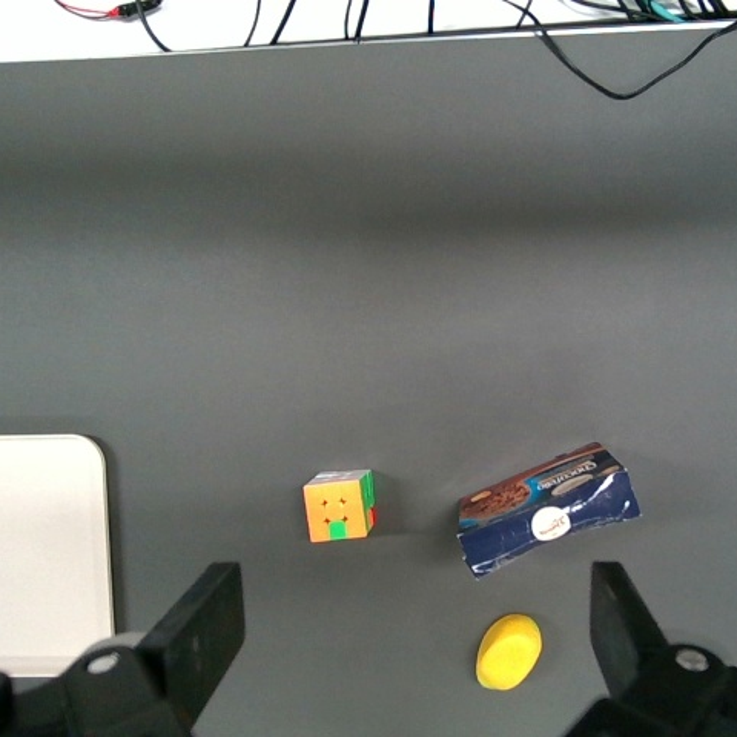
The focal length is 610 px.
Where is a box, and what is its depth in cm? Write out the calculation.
Location: (575, 492)
Edges: (460, 539), (627, 474)
Size in pixels = sqrt((627 - 460)^2 + (539 - 474)^2) = 179 px
Real size ≈ 15.6 cm
Distance from the camera = focal length * real size / size in pixels = 610 * 15.6 / 179 = 53.2 cm
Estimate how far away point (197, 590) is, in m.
0.124
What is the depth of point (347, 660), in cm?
64.8
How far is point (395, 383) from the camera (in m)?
0.625
